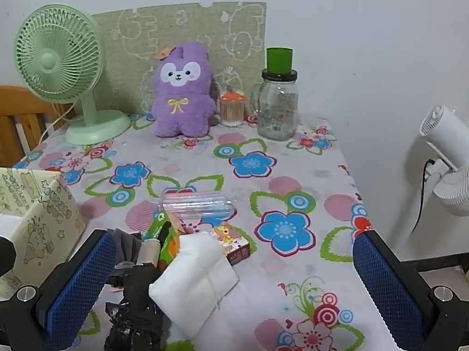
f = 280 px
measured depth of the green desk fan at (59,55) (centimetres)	44.5
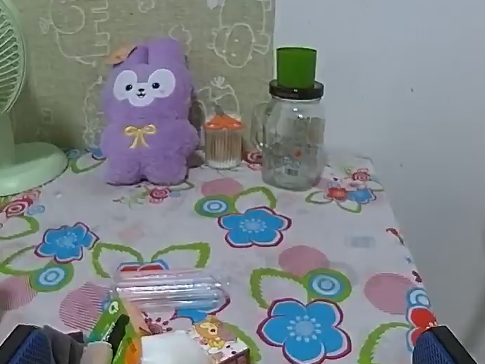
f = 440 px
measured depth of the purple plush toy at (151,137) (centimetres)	57.8
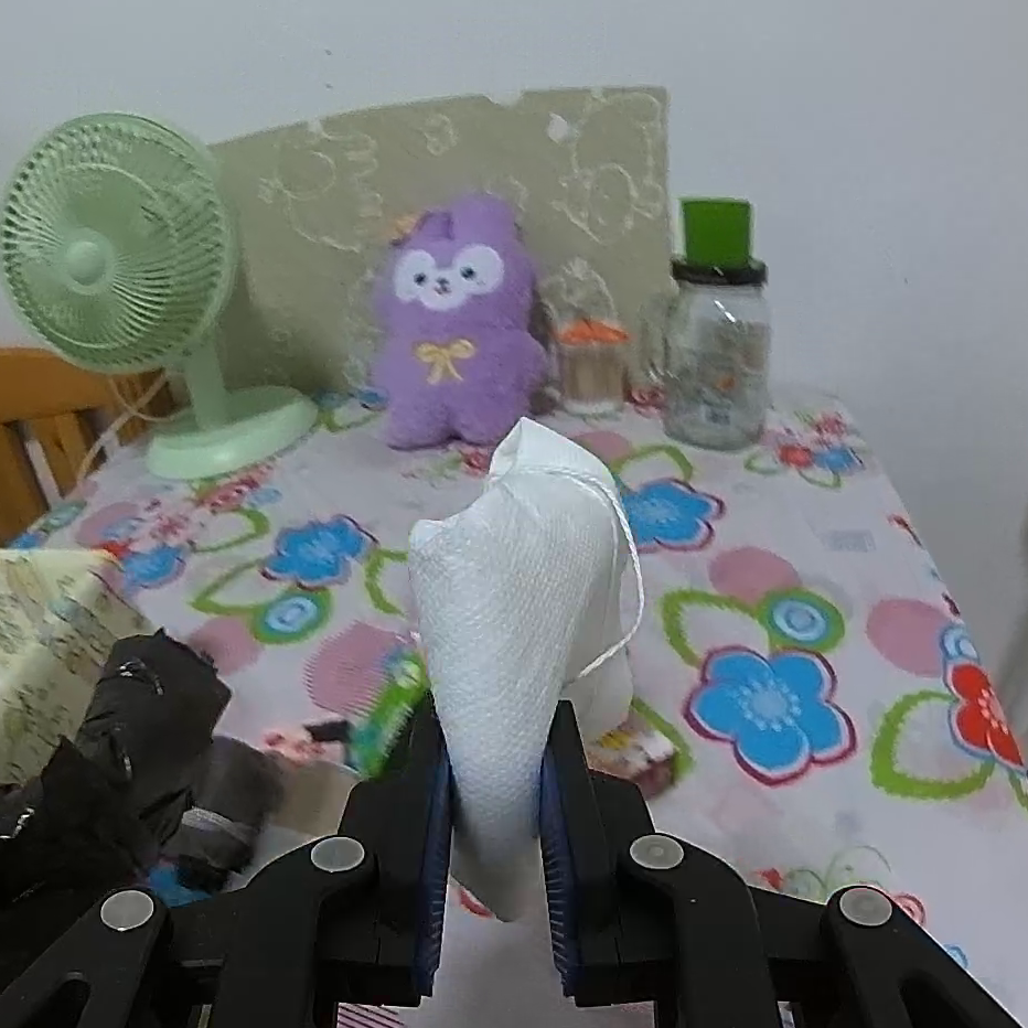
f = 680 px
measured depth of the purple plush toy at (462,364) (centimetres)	50.6
